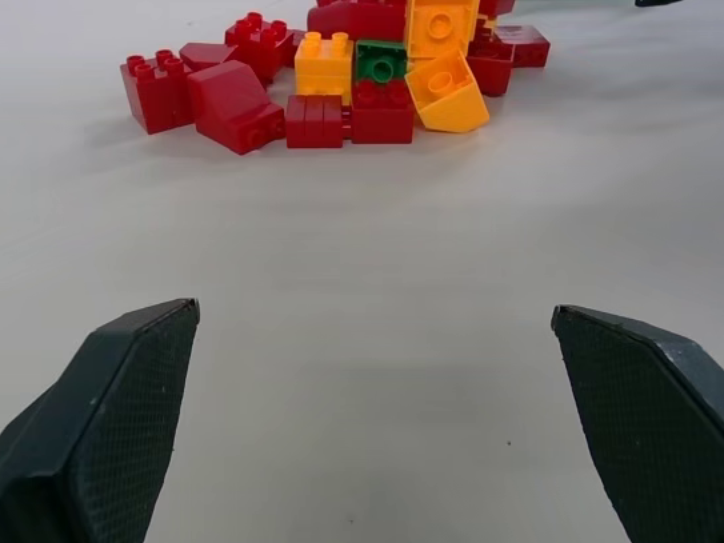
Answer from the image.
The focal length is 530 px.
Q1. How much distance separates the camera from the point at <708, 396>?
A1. around 2.6 inches

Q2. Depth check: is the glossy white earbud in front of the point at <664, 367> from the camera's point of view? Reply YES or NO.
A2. not found

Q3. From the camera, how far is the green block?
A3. around 10.2 inches

